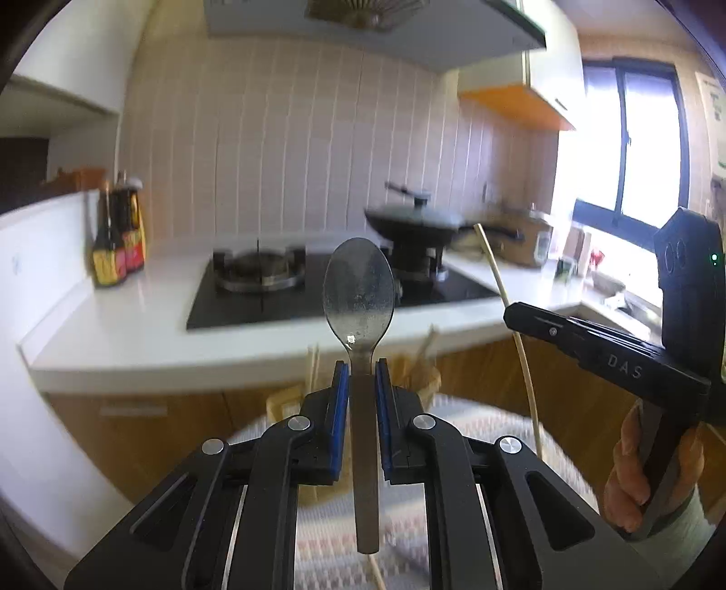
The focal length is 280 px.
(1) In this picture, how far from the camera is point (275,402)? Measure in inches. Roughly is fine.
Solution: 10 in.
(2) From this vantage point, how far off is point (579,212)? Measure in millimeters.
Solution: 1158 mm.
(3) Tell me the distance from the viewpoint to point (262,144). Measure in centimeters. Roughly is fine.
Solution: 74 cm.
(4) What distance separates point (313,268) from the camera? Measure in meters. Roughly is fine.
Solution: 0.72 m.
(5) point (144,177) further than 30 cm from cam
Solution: Yes.
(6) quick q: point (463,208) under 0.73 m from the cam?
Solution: No.
